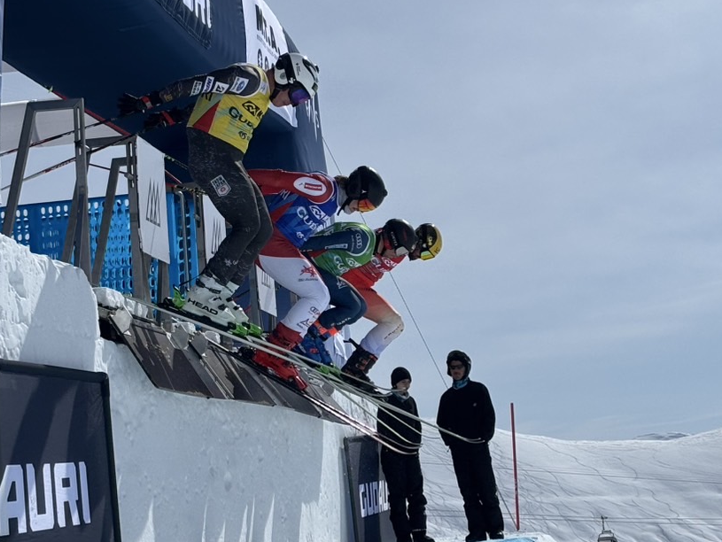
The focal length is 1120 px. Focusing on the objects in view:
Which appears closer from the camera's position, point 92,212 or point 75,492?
point 75,492

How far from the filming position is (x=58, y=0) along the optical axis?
8.97 metres

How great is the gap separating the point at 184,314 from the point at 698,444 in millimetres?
65533

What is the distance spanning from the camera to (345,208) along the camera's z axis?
963cm

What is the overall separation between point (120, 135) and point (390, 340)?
302 centimetres

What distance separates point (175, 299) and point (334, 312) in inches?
96.9

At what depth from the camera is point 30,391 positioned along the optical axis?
4843mm

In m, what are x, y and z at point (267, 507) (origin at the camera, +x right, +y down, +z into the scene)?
(-0.65, 1.65, 7.95)

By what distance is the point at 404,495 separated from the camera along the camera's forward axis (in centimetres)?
937

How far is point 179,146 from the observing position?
12.8 metres

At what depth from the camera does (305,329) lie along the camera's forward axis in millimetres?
8939

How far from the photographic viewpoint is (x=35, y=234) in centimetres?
955

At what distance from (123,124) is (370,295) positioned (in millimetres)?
3606

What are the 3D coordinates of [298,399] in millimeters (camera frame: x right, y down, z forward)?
(-486, 1002, 8846)

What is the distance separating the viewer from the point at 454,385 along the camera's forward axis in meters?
9.01

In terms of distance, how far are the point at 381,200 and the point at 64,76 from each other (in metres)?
3.32

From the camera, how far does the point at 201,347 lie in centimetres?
743

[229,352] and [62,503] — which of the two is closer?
[62,503]

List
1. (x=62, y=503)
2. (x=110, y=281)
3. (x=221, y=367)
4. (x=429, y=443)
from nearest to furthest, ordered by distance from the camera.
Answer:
(x=62, y=503)
(x=221, y=367)
(x=110, y=281)
(x=429, y=443)

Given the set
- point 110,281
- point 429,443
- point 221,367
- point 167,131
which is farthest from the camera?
point 429,443

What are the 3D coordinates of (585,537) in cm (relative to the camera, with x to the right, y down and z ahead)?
(981, 1163, 4913)

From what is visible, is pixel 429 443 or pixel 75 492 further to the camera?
pixel 429 443

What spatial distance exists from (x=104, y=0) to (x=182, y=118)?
5.49ft
